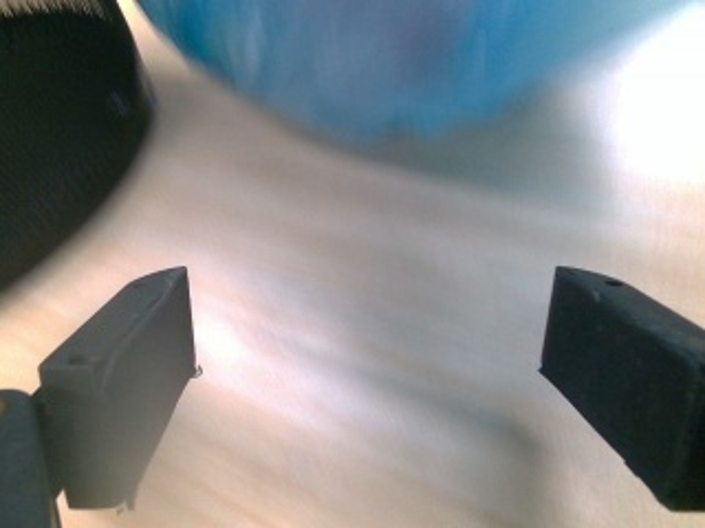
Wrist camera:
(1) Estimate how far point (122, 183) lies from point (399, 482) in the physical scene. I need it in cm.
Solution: 14.5 cm
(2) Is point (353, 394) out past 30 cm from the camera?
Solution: no
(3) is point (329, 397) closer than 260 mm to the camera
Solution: yes
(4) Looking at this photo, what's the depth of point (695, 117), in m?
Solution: 0.169 m
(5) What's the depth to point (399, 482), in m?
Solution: 0.117 m
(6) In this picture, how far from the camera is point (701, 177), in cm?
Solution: 15.7 cm
